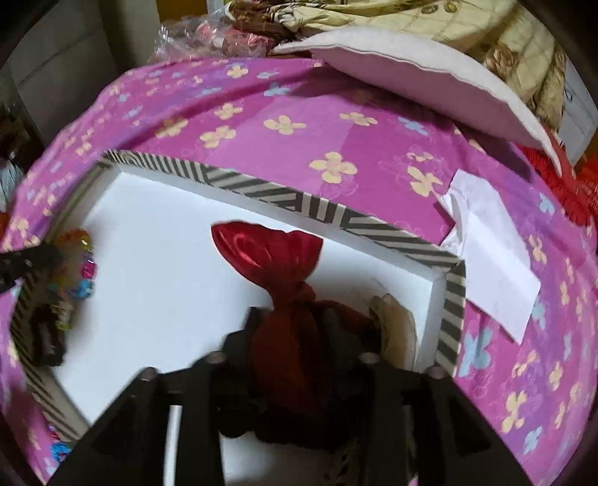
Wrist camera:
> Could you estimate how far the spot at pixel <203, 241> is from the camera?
About 6.2 in.
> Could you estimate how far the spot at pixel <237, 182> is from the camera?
About 5.7 in.
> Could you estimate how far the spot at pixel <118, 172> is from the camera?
About 7.6 in.
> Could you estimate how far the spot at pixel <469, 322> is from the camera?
About 4.9 in.
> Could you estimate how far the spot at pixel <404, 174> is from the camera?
About 7.5 in.
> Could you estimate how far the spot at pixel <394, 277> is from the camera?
About 5.6 in.
